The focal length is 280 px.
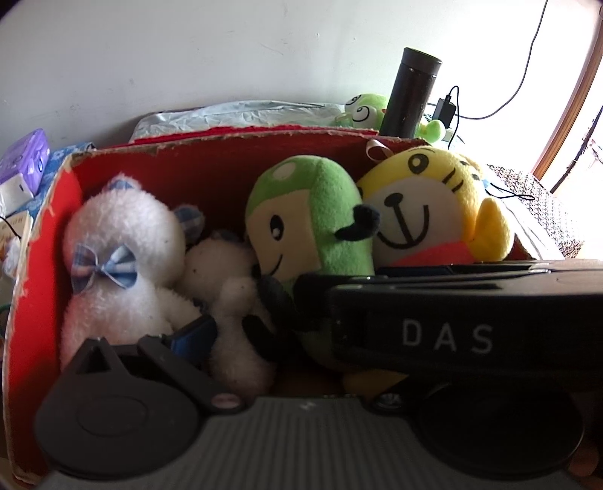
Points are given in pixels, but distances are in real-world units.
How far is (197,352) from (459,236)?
155 mm

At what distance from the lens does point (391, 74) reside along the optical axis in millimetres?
560

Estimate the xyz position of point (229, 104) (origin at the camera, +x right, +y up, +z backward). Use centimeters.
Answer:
(-15.6, 27.8, -46.8)

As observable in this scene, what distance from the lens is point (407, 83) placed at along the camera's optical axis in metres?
0.335

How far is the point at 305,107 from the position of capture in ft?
1.733

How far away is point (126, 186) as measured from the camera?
154 millimetres

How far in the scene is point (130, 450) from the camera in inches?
1.43

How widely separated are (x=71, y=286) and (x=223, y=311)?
86 mm

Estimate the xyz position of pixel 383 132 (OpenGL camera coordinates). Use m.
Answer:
(0.116, 0.189, -0.410)

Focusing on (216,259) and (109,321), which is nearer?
(109,321)

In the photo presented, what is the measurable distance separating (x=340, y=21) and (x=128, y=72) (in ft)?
1.414

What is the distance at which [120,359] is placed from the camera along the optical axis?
2.95 inches

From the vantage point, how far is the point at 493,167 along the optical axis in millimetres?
923

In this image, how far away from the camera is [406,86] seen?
13.38 inches

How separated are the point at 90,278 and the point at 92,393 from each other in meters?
0.078

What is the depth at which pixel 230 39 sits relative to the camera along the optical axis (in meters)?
0.401

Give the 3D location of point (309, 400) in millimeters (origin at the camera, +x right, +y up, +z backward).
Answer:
(0, -36, -61)

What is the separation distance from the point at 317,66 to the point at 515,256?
0.540m

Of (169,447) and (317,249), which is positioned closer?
(169,447)

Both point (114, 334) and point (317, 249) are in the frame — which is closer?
point (114, 334)

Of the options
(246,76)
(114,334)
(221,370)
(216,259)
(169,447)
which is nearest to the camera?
(169,447)

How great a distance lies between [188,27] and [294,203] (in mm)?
486

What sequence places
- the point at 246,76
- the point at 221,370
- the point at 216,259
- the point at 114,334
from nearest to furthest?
the point at 114,334
the point at 221,370
the point at 216,259
the point at 246,76
